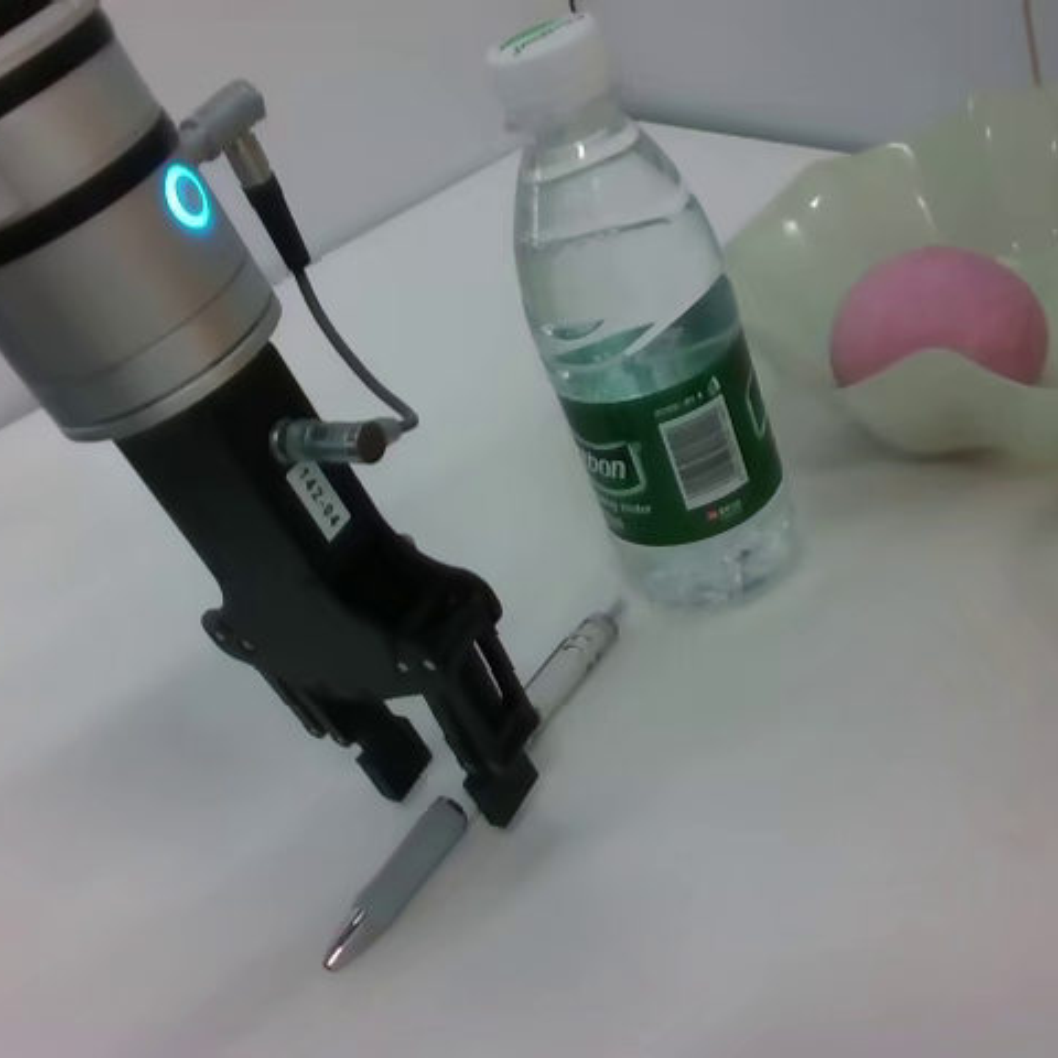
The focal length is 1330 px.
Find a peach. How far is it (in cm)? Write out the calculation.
Location: (940, 322)
Opposite edges: (836, 318), (1045, 315)
Size in pixels = sqrt((1045 - 836)^2 + (318 - 315)^2) = 209 px
True size ≈ 6.5 cm
Distance = focal length * true size / size in pixels = 1330 * 6.5 / 209 = 41.4 cm
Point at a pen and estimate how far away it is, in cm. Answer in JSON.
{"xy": [408, 869], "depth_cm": 37.1}
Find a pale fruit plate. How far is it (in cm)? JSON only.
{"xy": [829, 221], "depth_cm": 53.0}
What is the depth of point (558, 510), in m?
0.512
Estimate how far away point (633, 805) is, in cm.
37.1
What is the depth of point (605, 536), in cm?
48.6
